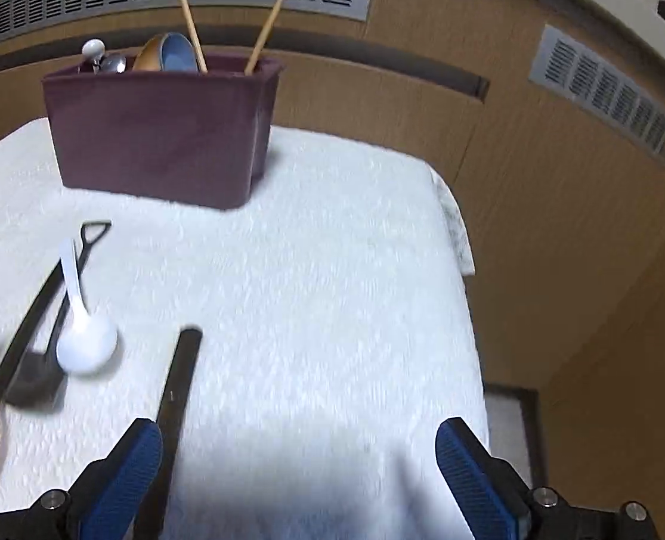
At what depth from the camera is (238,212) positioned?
26.7 cm

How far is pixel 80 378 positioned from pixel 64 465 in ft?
0.152

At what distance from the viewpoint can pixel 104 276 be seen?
0.196m

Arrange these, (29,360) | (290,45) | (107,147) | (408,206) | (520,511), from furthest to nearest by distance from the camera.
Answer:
(290,45), (408,206), (107,147), (29,360), (520,511)

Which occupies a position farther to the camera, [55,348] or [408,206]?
[408,206]

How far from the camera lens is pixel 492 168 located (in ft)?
1.401

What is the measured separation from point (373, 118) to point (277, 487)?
391 millimetres

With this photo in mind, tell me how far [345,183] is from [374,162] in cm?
7.1

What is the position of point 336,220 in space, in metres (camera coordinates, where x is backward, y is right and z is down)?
(-0.283, 0.003, -0.038)

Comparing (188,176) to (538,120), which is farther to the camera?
(538,120)

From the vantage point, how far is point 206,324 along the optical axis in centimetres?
18.7

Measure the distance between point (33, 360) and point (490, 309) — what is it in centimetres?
61.5

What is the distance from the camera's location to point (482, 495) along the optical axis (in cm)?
7.1

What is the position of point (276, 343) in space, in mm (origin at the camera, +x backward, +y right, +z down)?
(-188, -29, 38)

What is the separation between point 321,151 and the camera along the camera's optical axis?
377mm

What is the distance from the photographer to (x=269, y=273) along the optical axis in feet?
0.741

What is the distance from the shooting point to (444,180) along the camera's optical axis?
1.469 ft

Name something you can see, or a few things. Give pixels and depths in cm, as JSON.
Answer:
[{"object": "black handle", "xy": [170, 444], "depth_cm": 13.4}, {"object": "small white plastic spoon", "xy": [84, 340], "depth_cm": 16.1}, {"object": "brown bowl", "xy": [152, 54], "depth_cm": 23.5}, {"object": "loop handle", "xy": [54, 331], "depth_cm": 15.8}, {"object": "white bumpy cloth", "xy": [302, 284], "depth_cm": 22.5}, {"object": "dark purple plastic box", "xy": [161, 129], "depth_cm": 22.1}]
